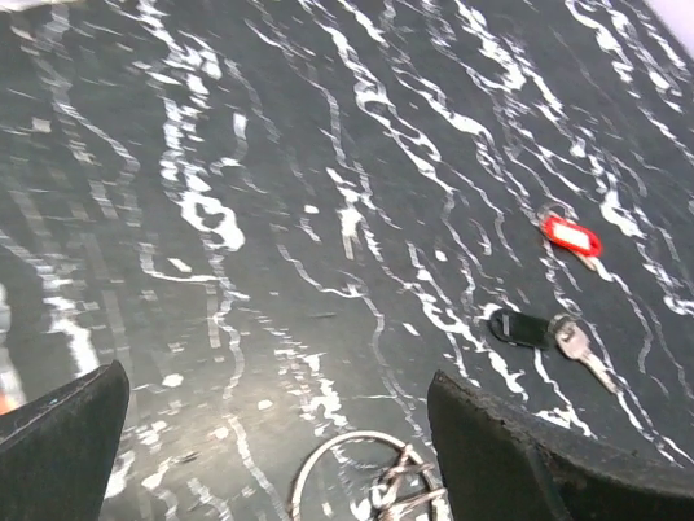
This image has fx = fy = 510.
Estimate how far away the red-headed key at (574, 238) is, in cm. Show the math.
Actual size ≈ 5.2 cm
Opposite edges: (540, 221), (601, 251)
Apparent size = √((601 − 540)² + (251 − 221)²) = 68 px
Distance = focal length × actual size / apparent size = 510 × 5.2 / 68 = 39.0 cm
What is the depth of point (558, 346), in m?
0.33
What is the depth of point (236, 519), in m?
0.24
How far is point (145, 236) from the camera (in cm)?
28.1
